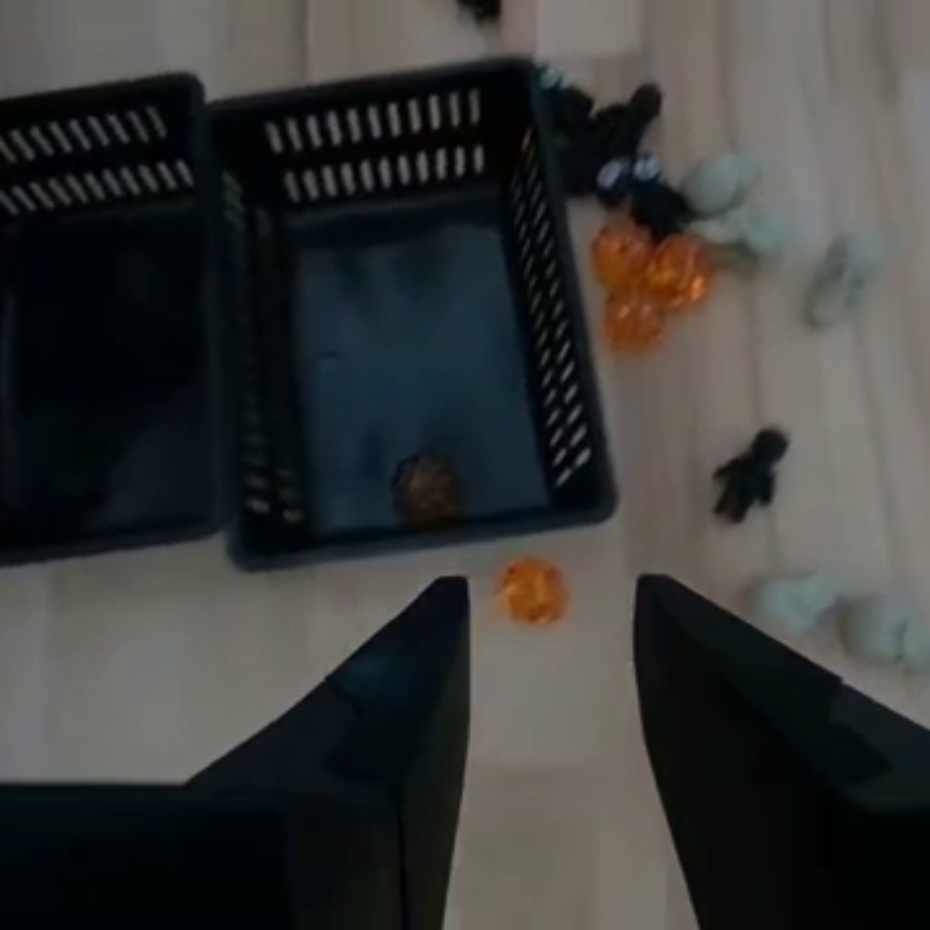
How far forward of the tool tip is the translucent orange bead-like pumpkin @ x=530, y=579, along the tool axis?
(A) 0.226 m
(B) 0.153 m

(B) 0.153 m

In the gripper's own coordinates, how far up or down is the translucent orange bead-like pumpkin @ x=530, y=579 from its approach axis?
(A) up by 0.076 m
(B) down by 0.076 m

(B) down by 0.076 m

